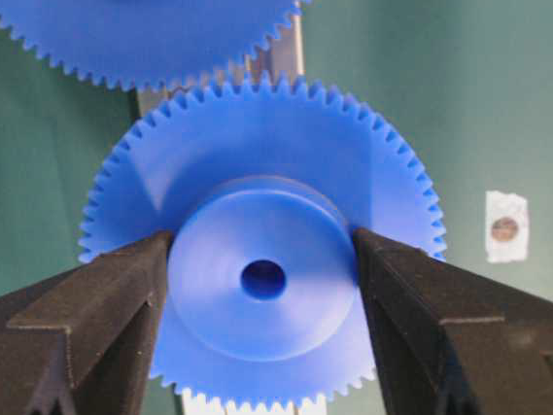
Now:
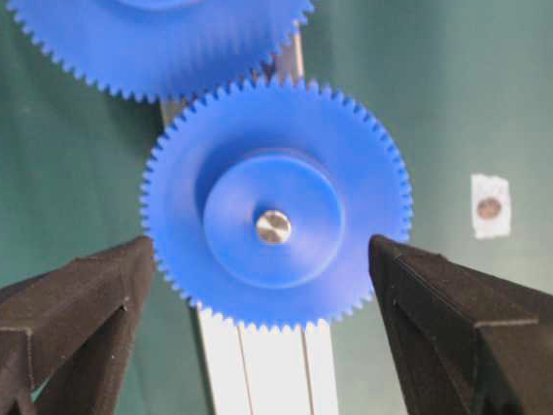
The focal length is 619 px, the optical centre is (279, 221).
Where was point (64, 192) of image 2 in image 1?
[26, 195]
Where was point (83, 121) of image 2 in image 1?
[49, 115]
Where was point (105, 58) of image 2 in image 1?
[72, 42]
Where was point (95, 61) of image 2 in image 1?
[60, 45]
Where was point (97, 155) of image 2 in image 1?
[65, 154]
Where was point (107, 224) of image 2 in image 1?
[74, 232]
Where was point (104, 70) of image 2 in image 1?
[70, 56]
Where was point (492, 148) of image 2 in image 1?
[511, 162]
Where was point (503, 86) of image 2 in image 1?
[528, 93]
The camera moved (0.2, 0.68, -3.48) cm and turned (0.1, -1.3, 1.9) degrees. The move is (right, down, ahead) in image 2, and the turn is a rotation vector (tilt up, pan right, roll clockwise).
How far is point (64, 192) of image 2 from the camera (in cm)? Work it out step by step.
Match in image 1: (26, 195)
Lens distortion: small
Without the rotation = (26, 195) rotated by (-0.1, 1.3, -1.9) degrees = (42, 204)
Disparity in x = 42 − 64 = -22 px
Pixels from centre = 42 − 279 = -237 px
Depth = (focal length × move right − pixels from centre × move ahead) / disparity = (619 × 0.2 − (-237) × (-3.48)) / (-22) = (123.8 − 824.76) / (-22) = -700.96 / (-22) = 31.9 cm
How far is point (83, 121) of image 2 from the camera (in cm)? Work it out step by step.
Match in image 1: (49, 115)
Lens distortion: small
Without the rotation = (49, 115) rotated by (-0.1, 1.3, -1.9) degrees = (62, 124)
Disparity in x = 62 − 83 = -21 px
Pixels from centre = 62 − 279 = -217 px
Depth = (focal length × move right − pixels from centre × move ahead) / disparity = (619 × 0.2 − (-217) × (-3.48)) / (-21) = (123.8 − 755.16) / (-21) = -631.36 / (-21) = 30.1 cm
